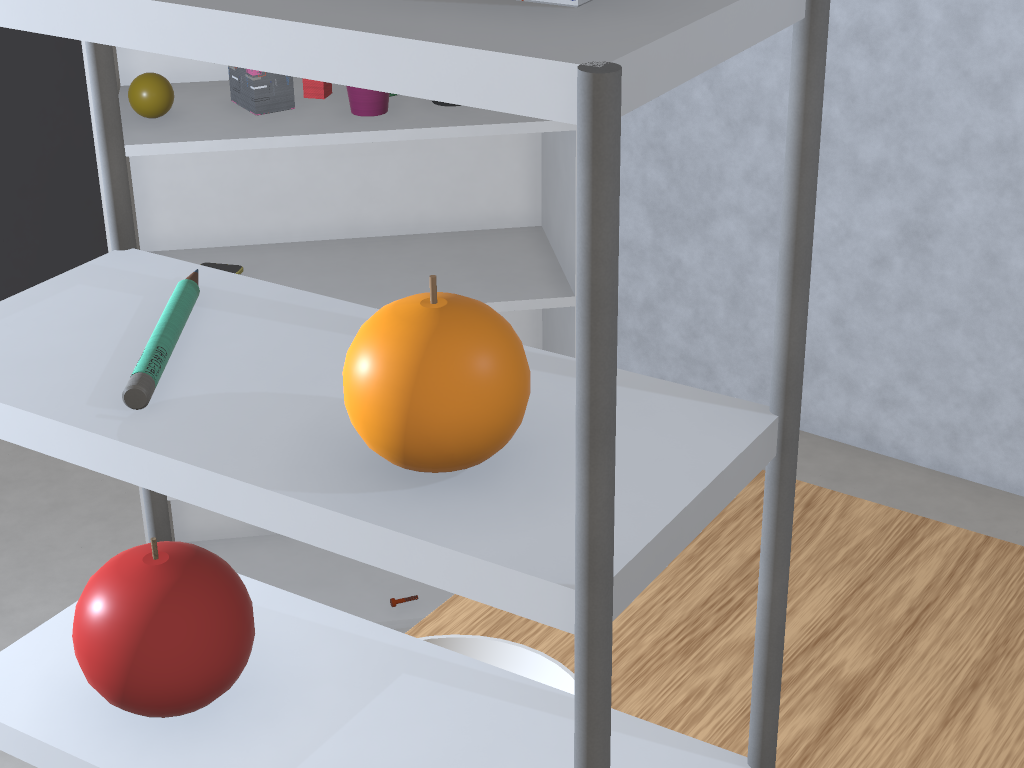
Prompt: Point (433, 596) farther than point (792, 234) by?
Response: approx. 2.200 m

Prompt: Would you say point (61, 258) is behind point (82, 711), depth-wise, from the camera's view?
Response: yep

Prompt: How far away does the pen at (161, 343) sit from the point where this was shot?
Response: approx. 0.684 m

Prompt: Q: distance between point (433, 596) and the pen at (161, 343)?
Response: approx. 2.157 m

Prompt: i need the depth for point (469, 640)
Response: approx. 1.042 m

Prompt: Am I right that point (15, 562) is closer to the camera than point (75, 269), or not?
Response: nope

